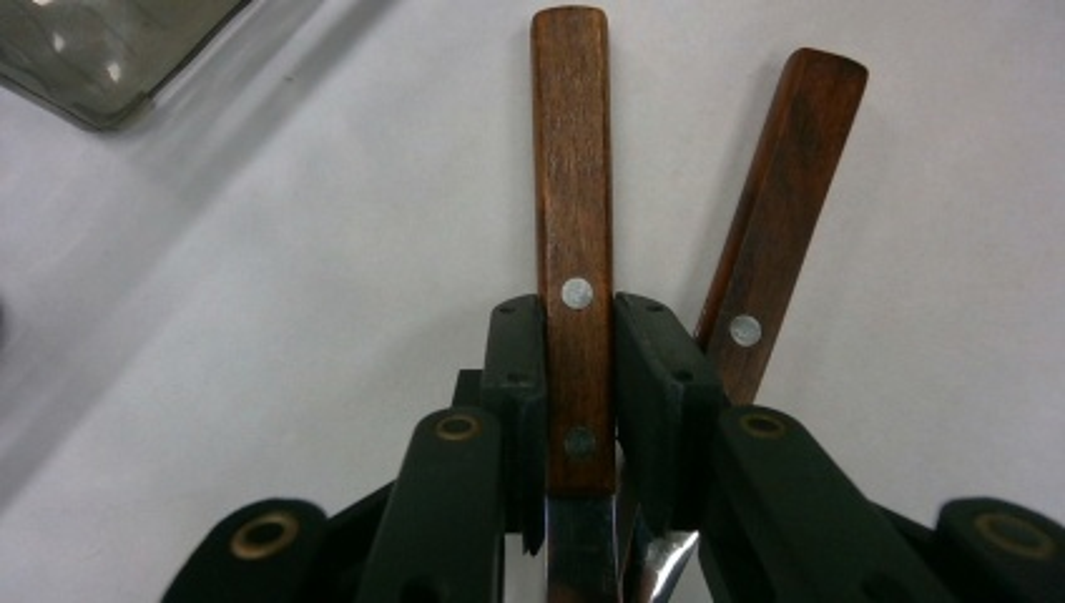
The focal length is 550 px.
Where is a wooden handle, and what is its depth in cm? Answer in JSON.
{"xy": [571, 81], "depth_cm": 9.3}
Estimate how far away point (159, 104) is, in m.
0.12
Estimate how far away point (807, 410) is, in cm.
10.9
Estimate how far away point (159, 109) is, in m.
0.12
